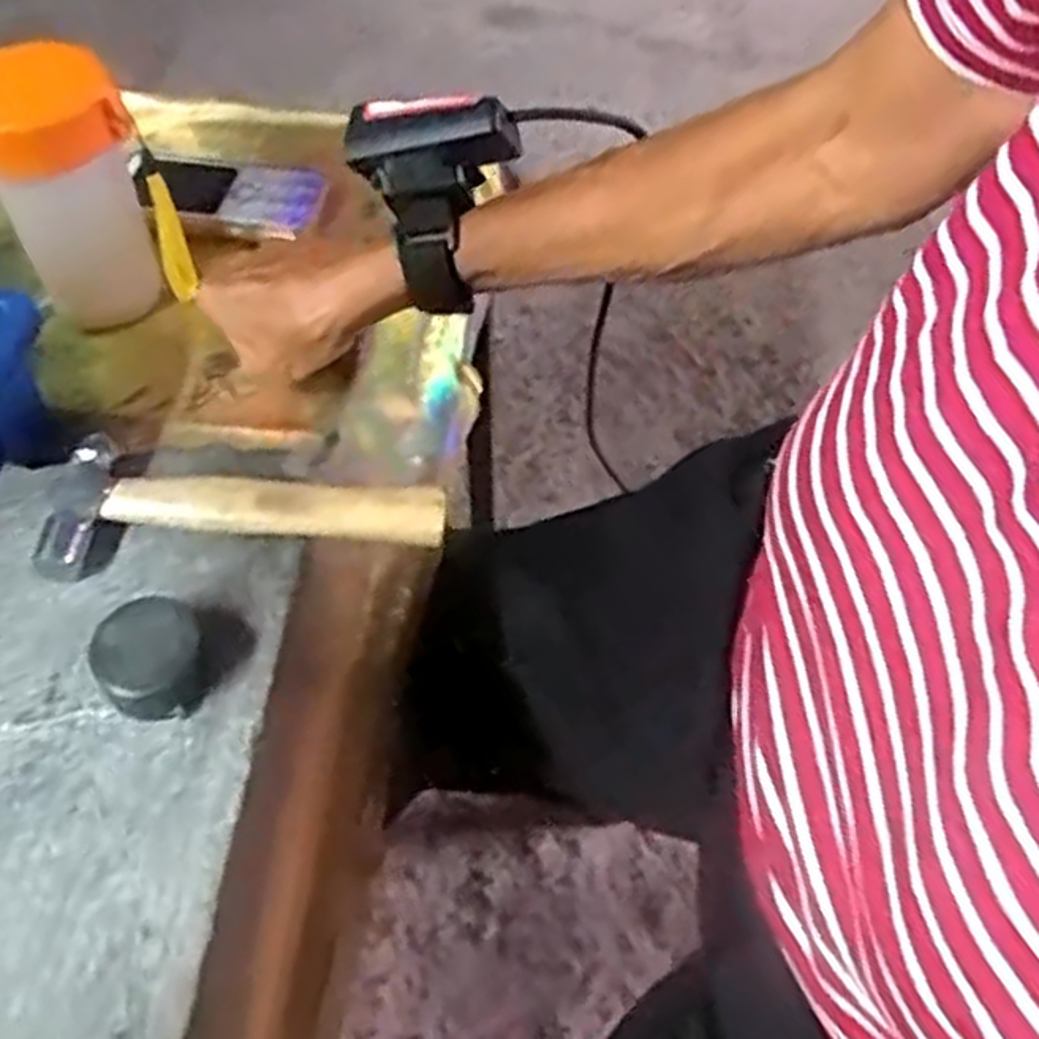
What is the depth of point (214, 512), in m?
0.400
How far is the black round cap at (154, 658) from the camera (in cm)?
36.8
